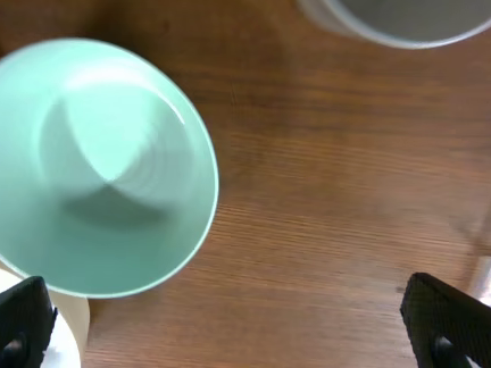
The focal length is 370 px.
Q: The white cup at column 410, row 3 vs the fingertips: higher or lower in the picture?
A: higher
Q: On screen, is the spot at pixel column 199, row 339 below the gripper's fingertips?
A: yes
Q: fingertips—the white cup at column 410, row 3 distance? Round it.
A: approximately 15 cm
